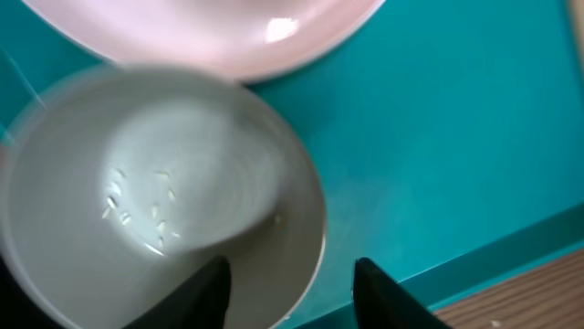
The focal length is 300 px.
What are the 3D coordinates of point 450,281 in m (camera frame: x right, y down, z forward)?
(0.094, 0.069, 0.175)

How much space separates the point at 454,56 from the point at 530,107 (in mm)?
53

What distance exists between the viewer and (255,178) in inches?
5.34

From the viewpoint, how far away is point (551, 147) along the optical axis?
16.6 cm

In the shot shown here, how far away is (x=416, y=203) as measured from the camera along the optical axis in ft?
0.557

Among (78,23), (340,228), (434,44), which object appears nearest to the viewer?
(78,23)

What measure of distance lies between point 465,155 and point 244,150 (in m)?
0.122

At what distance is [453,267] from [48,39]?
248 millimetres

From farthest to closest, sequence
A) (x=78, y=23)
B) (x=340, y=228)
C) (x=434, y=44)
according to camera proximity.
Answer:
(x=340, y=228)
(x=434, y=44)
(x=78, y=23)

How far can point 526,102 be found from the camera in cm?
15.8

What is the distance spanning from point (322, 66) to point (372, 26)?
31 mm

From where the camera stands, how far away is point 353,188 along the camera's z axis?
0.165m

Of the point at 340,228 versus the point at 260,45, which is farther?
the point at 340,228

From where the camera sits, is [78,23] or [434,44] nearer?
[78,23]

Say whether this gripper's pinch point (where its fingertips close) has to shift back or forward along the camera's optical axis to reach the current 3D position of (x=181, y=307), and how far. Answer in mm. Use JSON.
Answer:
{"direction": "back", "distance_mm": 34}

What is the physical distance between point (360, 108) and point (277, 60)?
0.051 m

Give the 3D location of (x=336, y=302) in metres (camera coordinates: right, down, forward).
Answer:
(0.027, 0.085, 0.184)

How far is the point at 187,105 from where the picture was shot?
4.86 inches

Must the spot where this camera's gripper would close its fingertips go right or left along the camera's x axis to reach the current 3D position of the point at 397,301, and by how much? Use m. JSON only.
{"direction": "right", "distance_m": 0.024}

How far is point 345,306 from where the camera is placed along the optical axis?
0.185 metres

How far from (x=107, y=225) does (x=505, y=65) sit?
8.18 inches

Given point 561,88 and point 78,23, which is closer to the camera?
point 78,23

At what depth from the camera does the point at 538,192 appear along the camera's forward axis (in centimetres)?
17.2

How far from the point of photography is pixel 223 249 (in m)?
0.139

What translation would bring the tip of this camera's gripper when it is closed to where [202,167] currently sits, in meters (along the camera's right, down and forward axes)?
(-0.040, -0.033, 0.039)

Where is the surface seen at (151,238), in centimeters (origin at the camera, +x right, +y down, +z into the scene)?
(-6.6, 3.4, 13.8)

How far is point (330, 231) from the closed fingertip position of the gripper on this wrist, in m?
0.080
